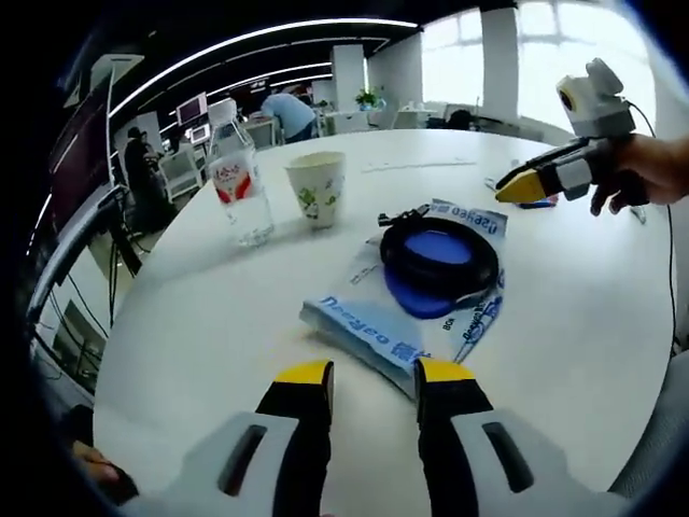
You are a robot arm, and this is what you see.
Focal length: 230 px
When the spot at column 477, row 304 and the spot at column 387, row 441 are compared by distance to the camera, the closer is the spot at column 387, row 441.
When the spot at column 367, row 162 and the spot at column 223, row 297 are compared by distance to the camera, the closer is the spot at column 223, row 297.
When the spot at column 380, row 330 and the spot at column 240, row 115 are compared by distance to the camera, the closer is the spot at column 380, row 330.
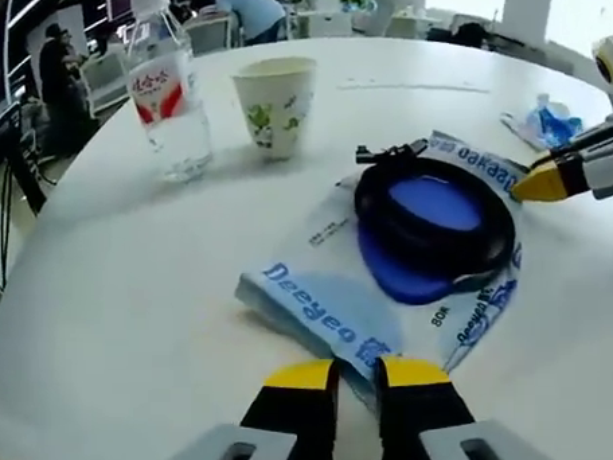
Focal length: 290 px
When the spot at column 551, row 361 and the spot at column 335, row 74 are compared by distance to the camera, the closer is the spot at column 551, row 361.
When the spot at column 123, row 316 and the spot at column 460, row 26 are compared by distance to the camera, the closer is the spot at column 123, row 316.
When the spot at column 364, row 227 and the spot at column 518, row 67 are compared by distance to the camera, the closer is the spot at column 364, row 227.
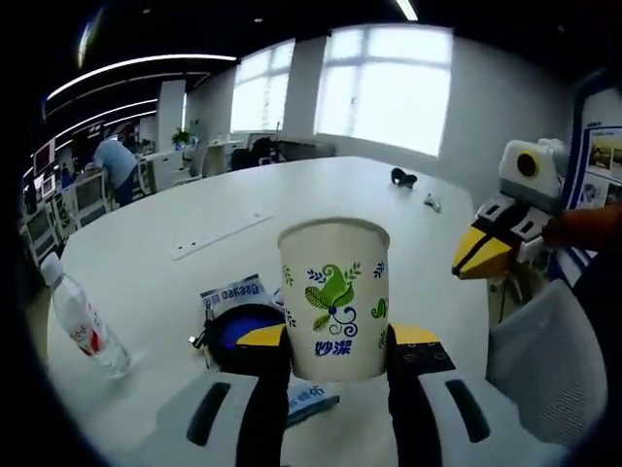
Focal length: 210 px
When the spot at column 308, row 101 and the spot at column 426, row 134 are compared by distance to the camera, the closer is the spot at column 426, row 134.
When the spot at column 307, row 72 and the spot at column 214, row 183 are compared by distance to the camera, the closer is the spot at column 214, row 183.
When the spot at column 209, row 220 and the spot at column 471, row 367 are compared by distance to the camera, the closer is the spot at column 471, row 367.
